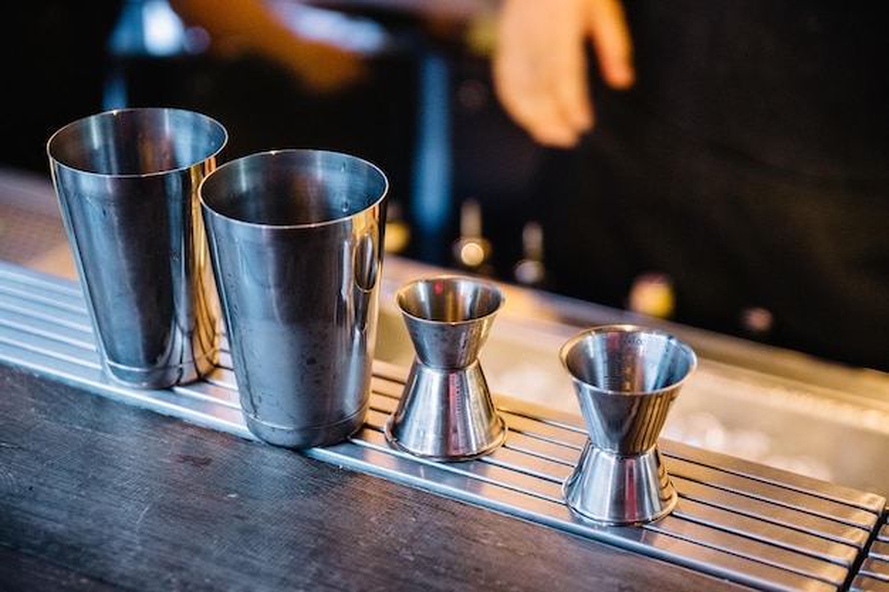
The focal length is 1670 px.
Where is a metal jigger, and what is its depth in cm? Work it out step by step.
Pixel: (624, 420)
Edges: (617, 524), (629, 325)
Apparent size = sqrt((629 - 617)^2 + (524 - 325)^2) = 199 px
Actual size ≈ 8.6 cm
Depth = focal length * actual size / apparent size = 1670 * 8.6 / 199 = 72.2 cm
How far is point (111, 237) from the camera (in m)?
0.764
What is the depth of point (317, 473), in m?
0.758
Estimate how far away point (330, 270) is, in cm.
71.4
